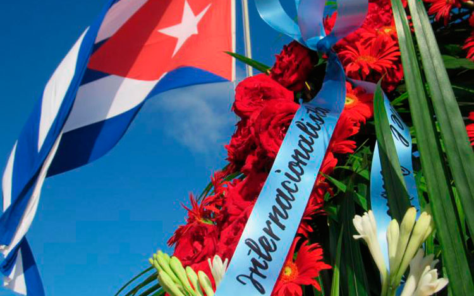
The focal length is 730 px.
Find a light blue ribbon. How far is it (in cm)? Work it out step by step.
Pixel: (377, 175)
Endpoints: (383, 93), (387, 265)
Apparent size = √((387 − 383)² + (265 − 93)²) = 172 px
Physical size ≈ 22.9 cm
Distance = focal length × physical size ÷ apparent size = 730 × 22.9 ÷ 172 = 97.2 cm
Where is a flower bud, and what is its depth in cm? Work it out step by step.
Pixel: (404, 236)
Endpoints: (392, 283), (413, 207)
Apparent size = √((413 − 392)² + (283 − 207)²) = 79 px
Physical size ≈ 8.2 cm
Distance = focal length × physical size ÷ apparent size = 730 × 8.2 ÷ 79 = 75.8 cm
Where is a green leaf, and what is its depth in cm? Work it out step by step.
Pixel: (390, 160)
Endpoints: (378, 81), (400, 222)
Apparent size = √((400 − 378)² + (222 − 81)²) = 143 px
Physical size ≈ 17.6 cm
Distance = focal length × physical size ÷ apparent size = 730 × 17.6 ÷ 143 = 89.8 cm
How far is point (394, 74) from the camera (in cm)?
116.5
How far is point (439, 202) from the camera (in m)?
0.799
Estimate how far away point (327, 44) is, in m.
1.151
